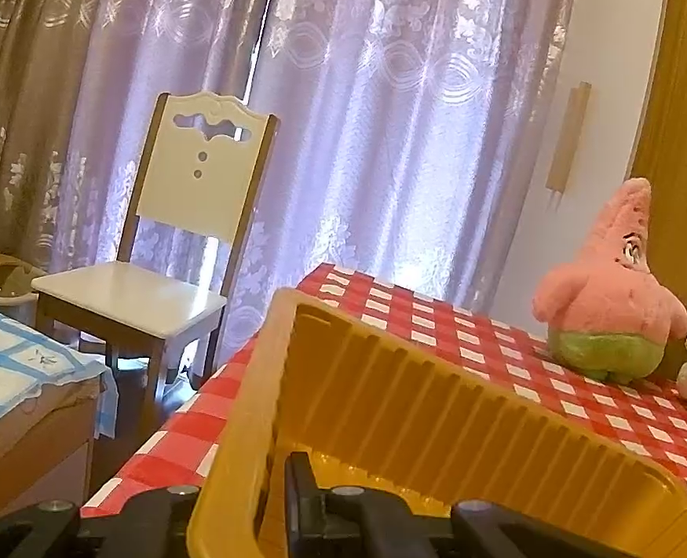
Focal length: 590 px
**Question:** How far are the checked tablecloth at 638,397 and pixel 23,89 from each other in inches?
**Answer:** about 76.7 in

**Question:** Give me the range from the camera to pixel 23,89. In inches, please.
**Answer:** about 67.1 in

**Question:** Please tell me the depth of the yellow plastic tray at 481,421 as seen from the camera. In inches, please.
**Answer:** about 11.3 in

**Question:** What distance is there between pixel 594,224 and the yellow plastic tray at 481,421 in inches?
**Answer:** about 19.5 in

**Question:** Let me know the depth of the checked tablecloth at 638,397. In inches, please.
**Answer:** about 24.7 in

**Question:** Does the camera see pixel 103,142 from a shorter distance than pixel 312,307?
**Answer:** no

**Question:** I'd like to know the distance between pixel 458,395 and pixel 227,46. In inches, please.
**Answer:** about 59.7 in

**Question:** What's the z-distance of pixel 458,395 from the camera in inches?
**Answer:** about 11.2 in

